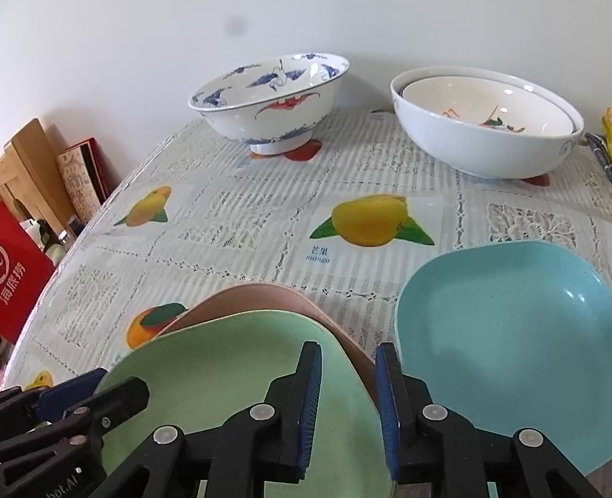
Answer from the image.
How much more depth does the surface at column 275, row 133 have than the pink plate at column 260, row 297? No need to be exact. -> 12 centimeters
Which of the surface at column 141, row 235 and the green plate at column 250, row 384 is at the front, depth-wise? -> The green plate at column 250, row 384
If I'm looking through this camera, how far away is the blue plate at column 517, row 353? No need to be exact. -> 14 centimeters
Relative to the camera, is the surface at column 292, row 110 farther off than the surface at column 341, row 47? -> No
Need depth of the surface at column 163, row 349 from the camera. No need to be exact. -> 16 centimeters
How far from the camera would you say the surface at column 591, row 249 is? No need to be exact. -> 17 centimeters
